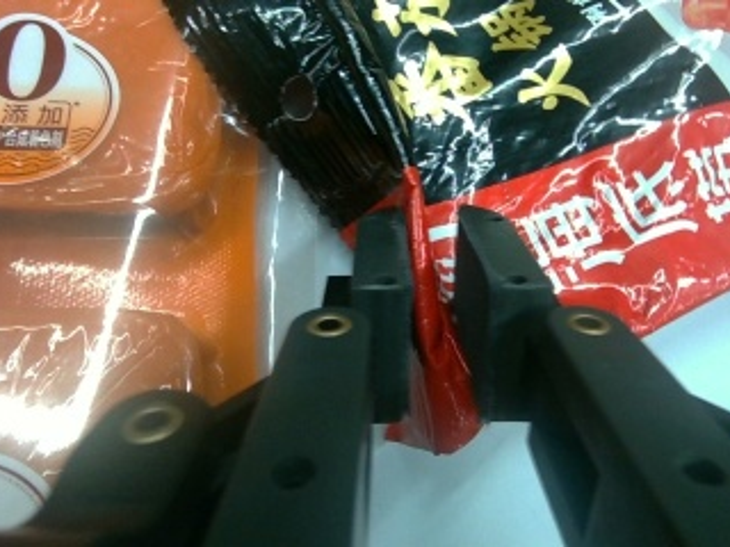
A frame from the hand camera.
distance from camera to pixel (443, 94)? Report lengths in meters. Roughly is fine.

0.12 m

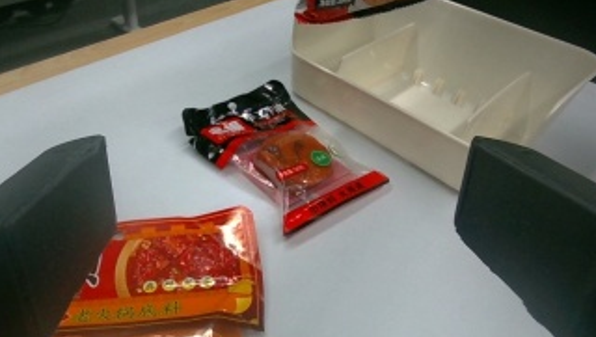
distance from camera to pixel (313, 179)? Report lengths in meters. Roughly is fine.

0.31 m

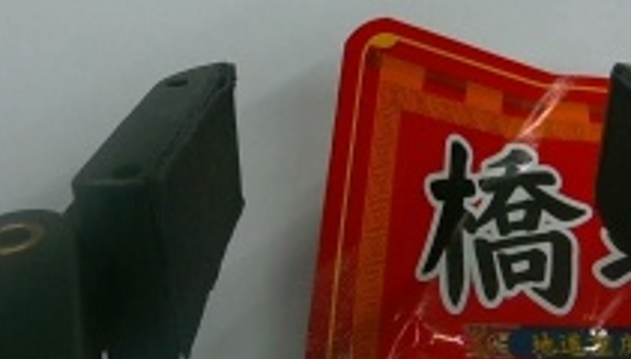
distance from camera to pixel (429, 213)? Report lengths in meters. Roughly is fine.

0.12 m

